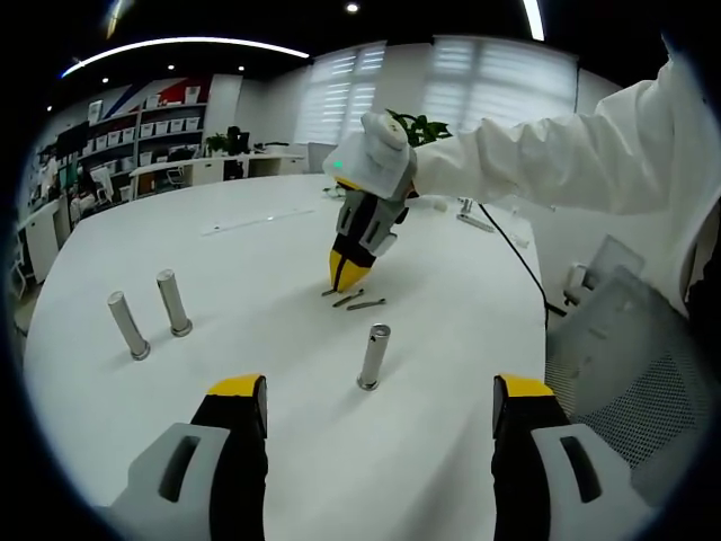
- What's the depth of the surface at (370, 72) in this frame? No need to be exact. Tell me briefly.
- The camera is 232 centimetres from the surface at (370, 72).
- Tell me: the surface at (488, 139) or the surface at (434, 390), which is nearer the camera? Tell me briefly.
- The surface at (434, 390), I think.
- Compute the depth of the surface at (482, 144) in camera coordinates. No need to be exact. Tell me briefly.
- About 23 centimetres from the camera.
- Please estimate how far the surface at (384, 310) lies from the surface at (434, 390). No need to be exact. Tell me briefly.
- Somewhere around 12 centimetres.
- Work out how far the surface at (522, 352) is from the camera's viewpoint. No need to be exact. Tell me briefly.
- 25 centimetres, roughly.
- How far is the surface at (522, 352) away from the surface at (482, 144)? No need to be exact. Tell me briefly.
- ~26 centimetres
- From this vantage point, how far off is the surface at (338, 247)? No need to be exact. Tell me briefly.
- Somewhere near 28 centimetres.
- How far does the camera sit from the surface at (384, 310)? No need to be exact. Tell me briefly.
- That's 28 centimetres.
